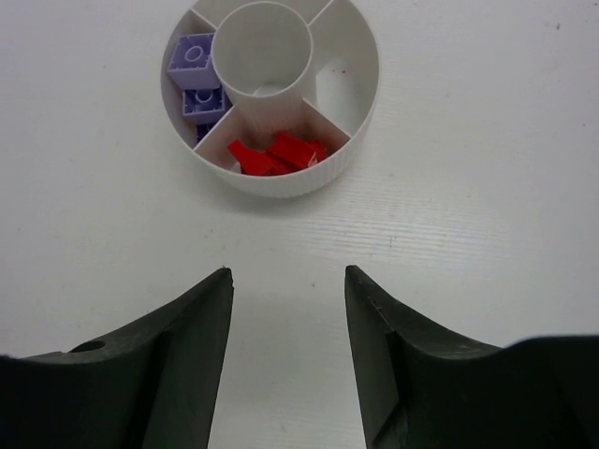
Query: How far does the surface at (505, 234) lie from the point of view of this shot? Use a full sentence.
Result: Judging by eye, the surface at (505, 234) is 0.313 meters from the camera.
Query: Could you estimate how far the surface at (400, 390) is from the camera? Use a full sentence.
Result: The estimated depth of the surface at (400, 390) from the camera is 0.065 meters.
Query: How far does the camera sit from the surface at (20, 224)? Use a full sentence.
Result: The estimated depth of the surface at (20, 224) from the camera is 0.340 meters.
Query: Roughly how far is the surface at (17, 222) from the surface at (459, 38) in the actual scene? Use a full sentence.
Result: The surface at (17, 222) and the surface at (459, 38) are 0.444 meters apart.
